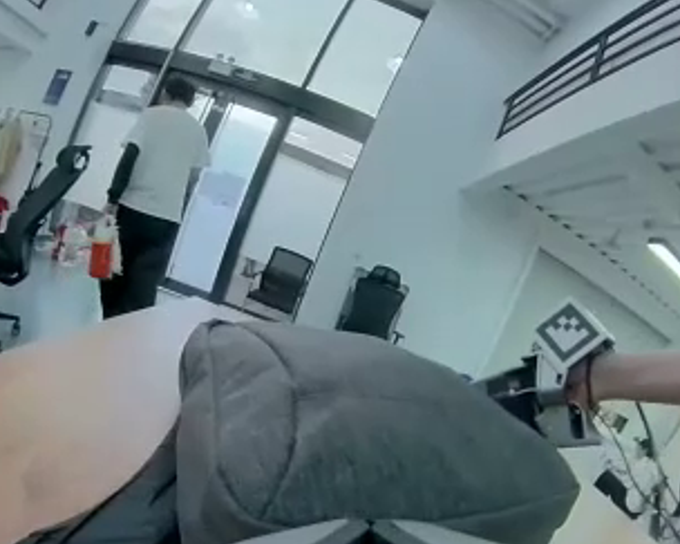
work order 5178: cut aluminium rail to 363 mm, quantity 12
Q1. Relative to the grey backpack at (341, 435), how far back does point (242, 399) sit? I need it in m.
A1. Approximately 0.03 meters.

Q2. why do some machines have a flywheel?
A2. a flywheel stores spinning energy so the machine runs more smoothly.

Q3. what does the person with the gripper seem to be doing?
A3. they seem to be handling a grey bag on a table with hand-held grippers.

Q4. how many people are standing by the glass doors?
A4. one

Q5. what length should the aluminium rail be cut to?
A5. the rail should be cut to 363 mm.

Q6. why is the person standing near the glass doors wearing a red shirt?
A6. the shirt is white, not red

